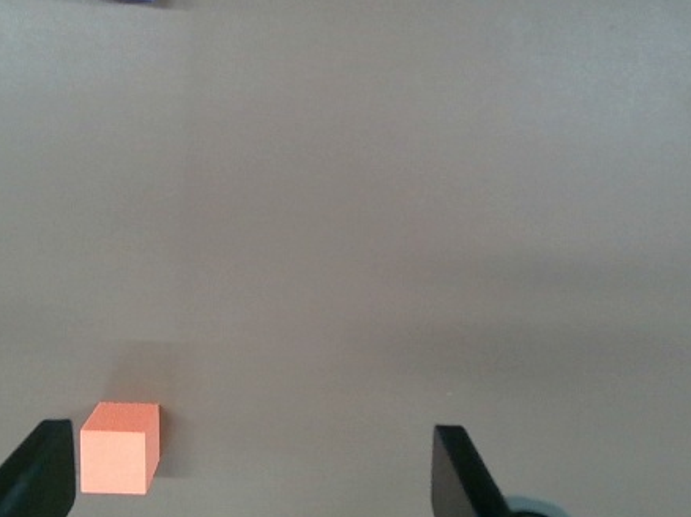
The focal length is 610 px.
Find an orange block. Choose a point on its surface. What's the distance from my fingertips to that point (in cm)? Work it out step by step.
Where the fingertips would meet: pixel (258, 435), depth ≈ 16.4 cm
Orange block: pixel (117, 448), depth ≈ 55.7 cm
Forward = object depth - fingertip depth = 55.7 - 16.4 = 39.3 cm
Right of the fingertips ≈ -15.6 cm
Down from the fingertips ≈ 15.6 cm
Total distance = sqrt(forward^2 + right^2 + down^2) = sqrt(39.3^2 + (-15.6)^2 + 15.6^2) = 45.1 cm
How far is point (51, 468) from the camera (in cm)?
13.6
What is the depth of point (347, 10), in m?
0.550
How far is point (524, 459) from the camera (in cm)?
62.9
